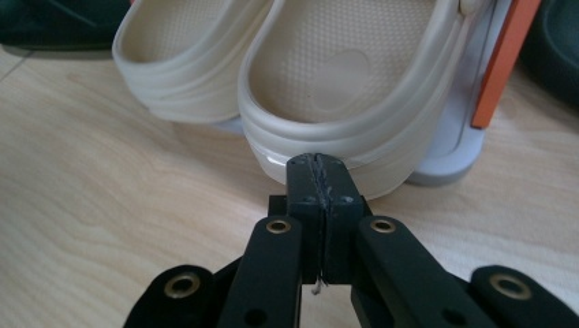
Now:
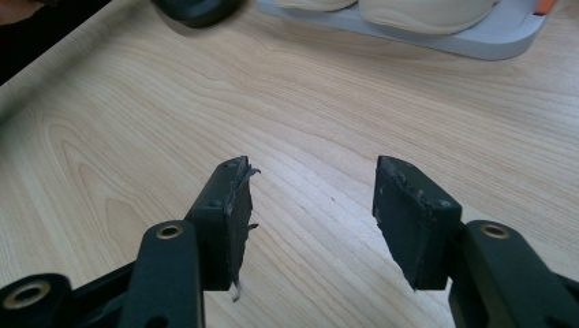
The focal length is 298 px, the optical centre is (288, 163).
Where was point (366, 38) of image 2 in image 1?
hidden
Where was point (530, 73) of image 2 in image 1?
[482, 206]
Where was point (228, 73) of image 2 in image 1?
[107, 212]
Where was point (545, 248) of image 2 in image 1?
out of view
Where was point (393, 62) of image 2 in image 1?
hidden
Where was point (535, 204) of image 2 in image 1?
out of view
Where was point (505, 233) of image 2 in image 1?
on the gripper
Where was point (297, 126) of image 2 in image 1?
hidden
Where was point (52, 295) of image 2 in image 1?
on the gripper
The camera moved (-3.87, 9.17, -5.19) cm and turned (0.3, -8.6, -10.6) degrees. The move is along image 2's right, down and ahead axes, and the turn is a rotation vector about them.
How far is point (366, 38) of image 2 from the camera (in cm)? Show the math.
Match in image 1: hidden, so can't triangulate
Depth ≈ 23.0 cm
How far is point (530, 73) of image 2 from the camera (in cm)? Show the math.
Match in image 1: (482, 206)
Lens distortion: small
Without the rotation = (482, 206) rotated by (-0.3, 8.6, 10.6) degrees = (540, 256)
Shift in y = 256 − 73 = 183 px
Pixels from centre = 256 − 163 = 93 px
Depth = (focal length × move down − pixels from centre × move ahead) ÷ shift = (298 × 9.17 − 93 × (-5.19)) ÷ 183 = (2732.66 − (-482.67)) ÷ 183 = 3215.33 ÷ 183 = 17.6 cm
